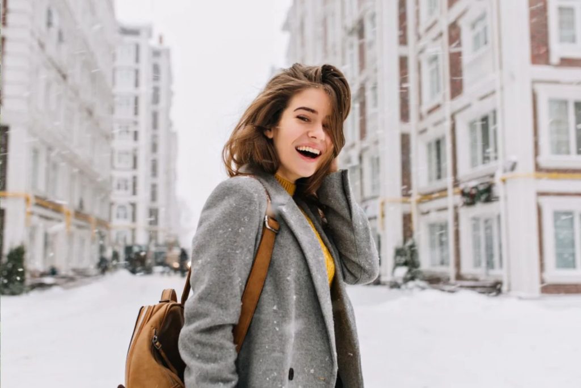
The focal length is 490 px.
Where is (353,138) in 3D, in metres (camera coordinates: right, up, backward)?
(2.81, 2.48, -21.91)

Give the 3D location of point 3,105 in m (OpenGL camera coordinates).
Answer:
(-9.08, 2.81, -15.48)

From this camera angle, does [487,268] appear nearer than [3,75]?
Yes

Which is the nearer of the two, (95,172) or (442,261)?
(442,261)

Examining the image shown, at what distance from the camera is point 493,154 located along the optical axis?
39.9 ft

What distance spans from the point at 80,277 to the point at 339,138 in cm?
2407

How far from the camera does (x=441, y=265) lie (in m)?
15.4

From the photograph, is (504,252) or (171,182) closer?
(504,252)

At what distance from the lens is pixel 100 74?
30500mm

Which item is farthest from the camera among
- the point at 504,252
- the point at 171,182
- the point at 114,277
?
the point at 171,182

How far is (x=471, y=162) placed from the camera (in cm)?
1355

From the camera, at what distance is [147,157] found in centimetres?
6178

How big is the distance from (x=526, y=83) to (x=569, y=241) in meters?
3.48

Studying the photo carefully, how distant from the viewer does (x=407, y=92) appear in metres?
17.6

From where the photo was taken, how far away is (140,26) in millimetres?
64125

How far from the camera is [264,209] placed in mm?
1382

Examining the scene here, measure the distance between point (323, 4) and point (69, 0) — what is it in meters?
12.6

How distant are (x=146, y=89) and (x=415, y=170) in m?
54.2

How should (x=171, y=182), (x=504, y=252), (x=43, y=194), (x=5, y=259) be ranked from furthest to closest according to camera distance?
(x=171, y=182), (x=43, y=194), (x=5, y=259), (x=504, y=252)

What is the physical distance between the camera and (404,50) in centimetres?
1814

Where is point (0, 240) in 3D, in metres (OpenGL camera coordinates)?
(-8.50, -1.37, -14.34)

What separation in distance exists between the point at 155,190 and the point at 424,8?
54.8m

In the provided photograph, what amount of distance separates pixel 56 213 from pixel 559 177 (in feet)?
61.0
